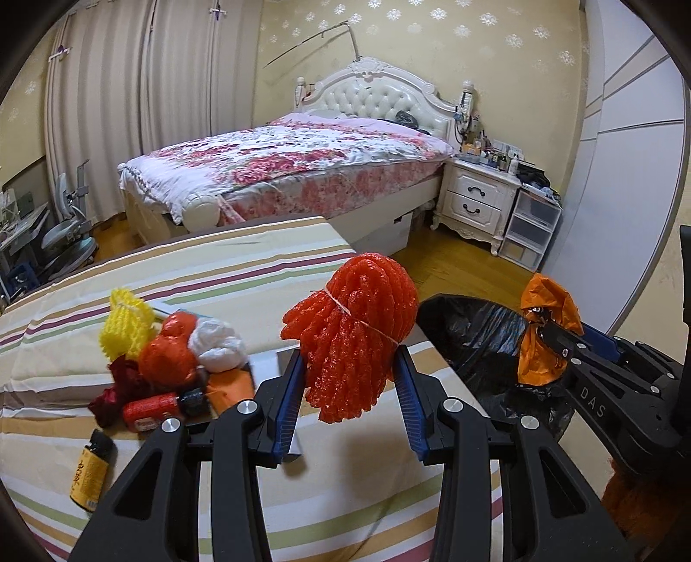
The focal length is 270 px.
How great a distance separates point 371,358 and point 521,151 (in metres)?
2.200

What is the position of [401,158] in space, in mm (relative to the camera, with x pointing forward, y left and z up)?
(1134, -249, 630)

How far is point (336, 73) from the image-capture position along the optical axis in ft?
6.389

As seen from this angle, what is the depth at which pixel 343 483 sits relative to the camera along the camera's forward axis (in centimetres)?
13.1

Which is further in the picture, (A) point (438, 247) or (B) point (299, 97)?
(B) point (299, 97)

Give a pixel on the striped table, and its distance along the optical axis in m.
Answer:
(268,277), 0.286 m

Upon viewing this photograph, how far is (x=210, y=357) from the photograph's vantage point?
0.163 metres

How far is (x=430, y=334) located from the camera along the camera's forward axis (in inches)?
15.54

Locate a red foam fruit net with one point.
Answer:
(352, 329)

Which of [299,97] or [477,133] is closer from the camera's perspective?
[477,133]

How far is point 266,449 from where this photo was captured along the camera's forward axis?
0.061 meters

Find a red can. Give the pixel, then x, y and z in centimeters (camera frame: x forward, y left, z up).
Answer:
(151, 409), at (13.2, 13.7, -8.2)

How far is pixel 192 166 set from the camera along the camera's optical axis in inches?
27.39

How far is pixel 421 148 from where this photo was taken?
1.313 m

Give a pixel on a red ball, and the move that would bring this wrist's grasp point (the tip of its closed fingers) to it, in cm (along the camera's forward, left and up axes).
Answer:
(166, 357), offset (1.7, 12.5, -1.1)

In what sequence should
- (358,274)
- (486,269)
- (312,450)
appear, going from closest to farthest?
(358,274) → (312,450) → (486,269)

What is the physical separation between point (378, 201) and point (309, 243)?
2.924 feet

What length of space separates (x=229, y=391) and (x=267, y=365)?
40 millimetres

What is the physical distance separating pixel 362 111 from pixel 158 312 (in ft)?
8.062

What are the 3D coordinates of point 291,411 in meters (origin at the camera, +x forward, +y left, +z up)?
(0.083, 0.020, -0.041)

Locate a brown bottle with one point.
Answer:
(91, 476)

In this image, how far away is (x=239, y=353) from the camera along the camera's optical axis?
0.588 feet

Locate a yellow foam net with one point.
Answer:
(125, 322)
